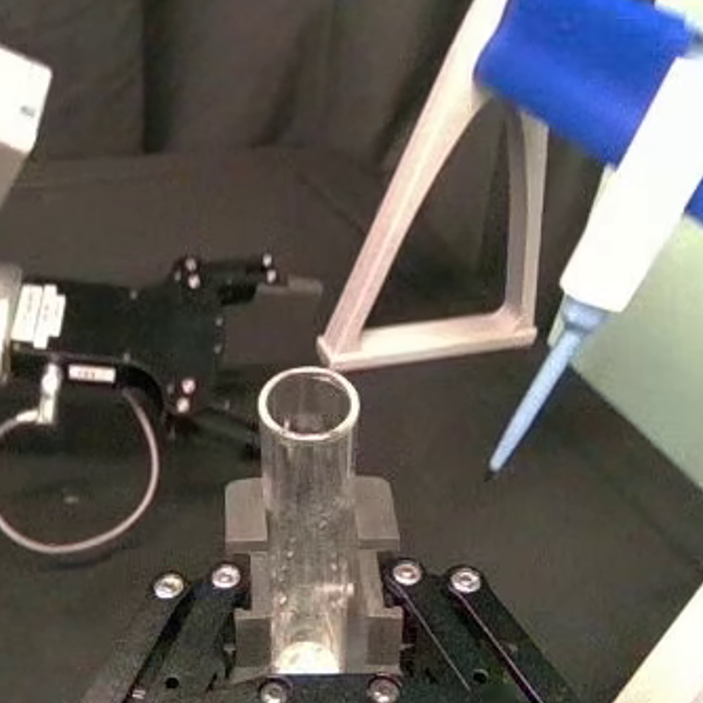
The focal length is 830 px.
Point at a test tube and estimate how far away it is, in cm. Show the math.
Location: (310, 405)
Edge pixels: (268, 519), (354, 519)
Apparent size = 354 - 268 = 86 px
Physical size ~ 1.5 cm
Distance from the camera = focal length * physical size / apparent size = 830 * 1.5 / 86 = 14.5 cm
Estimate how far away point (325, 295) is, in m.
0.637
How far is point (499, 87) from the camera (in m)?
0.454
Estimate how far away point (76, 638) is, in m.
0.375
